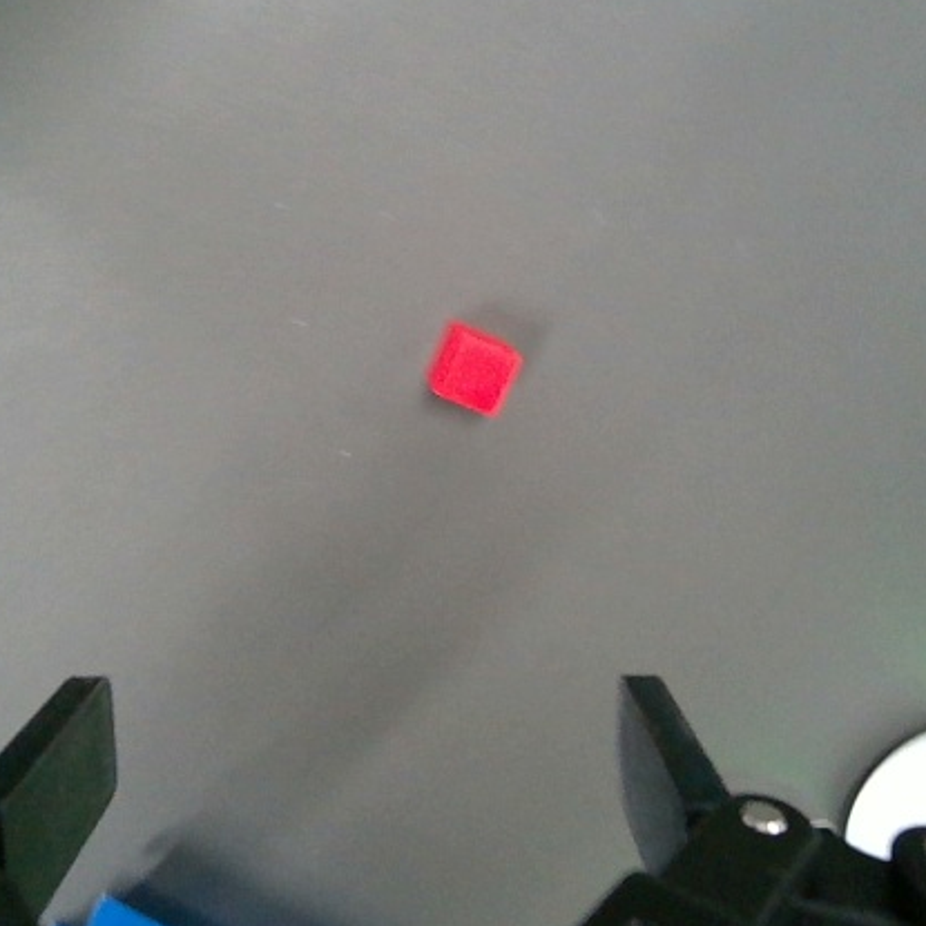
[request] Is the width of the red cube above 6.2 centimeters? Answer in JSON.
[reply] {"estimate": false}
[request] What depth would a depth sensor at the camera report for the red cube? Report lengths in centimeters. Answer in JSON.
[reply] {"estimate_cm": 45.2}
